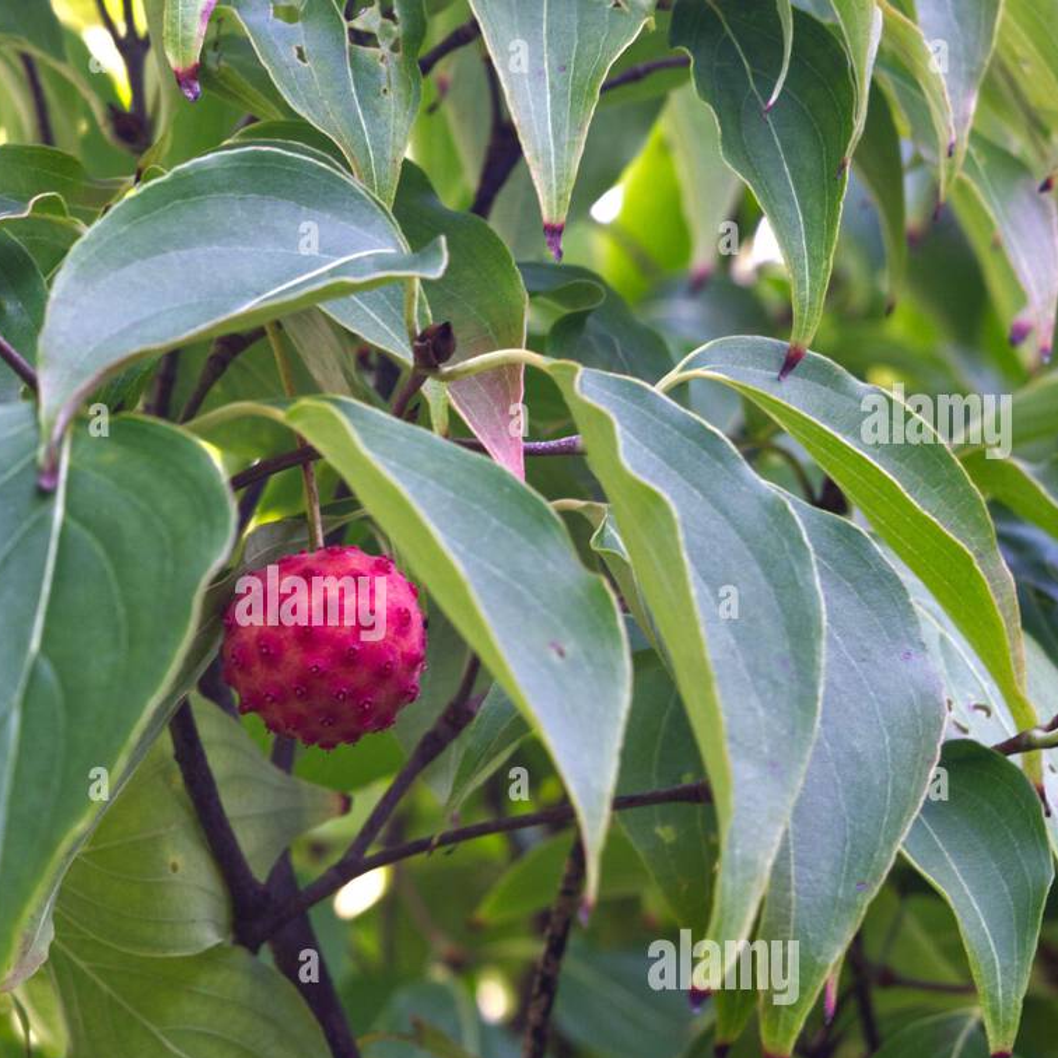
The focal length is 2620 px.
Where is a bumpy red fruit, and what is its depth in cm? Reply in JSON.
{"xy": [323, 644], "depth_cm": 29.9}
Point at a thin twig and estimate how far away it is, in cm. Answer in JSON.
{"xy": [542, 1029], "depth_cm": 37.9}
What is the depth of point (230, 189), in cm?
28.6
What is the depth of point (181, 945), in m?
0.337
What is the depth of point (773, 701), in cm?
26.6
